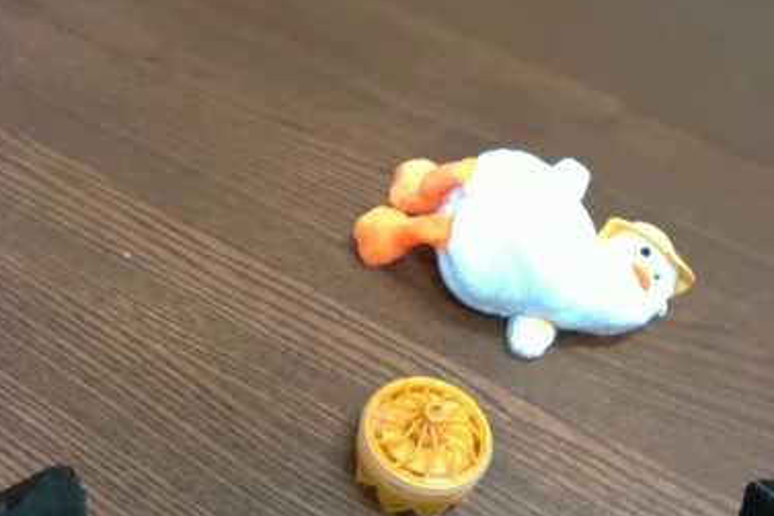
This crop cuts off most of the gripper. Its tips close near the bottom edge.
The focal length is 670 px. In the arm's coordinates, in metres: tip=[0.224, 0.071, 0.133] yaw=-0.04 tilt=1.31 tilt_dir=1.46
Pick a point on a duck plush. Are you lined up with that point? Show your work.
Duck plush: at (551, 274)
Where the gripper would land if lowered straight down: below the image
Offset right in the image ≈ 0.093 m
Offset up in the image ≈ 0.180 m
Image right, in the arm's axes = (cos(yaw), sin(yaw)) = (cos(-0.04), sin(-0.04)) = (0.999, -0.040)
Image up, in the arm's axes = (-sin(yaw), cos(yaw)) = (0.040, 0.999)
Move = offset right × image right + offset up × image up = 0.093 × (0.999, -0.040) + 0.180 × (0.040, 0.999) = (0.100, 0.176) m
Goal = tip + move = (0.224, 0.071) + (0.100, 0.176) = (0.324, 0.247) m
Length of the move = √(0.100² + 0.176²) = 0.202 m
Lined up (within 0.02 m)? 0.202 ≥ 0.02, so no
